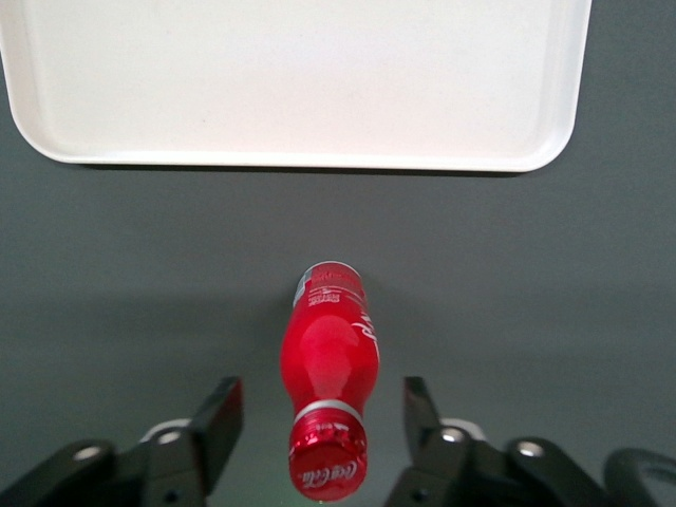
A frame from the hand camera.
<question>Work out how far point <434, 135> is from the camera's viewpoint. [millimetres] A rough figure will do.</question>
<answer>Roughly 292 mm</answer>
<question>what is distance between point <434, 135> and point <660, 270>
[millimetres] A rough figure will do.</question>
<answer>Roughly 217 mm</answer>
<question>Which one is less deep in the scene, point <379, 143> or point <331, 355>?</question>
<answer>Point <331, 355></answer>
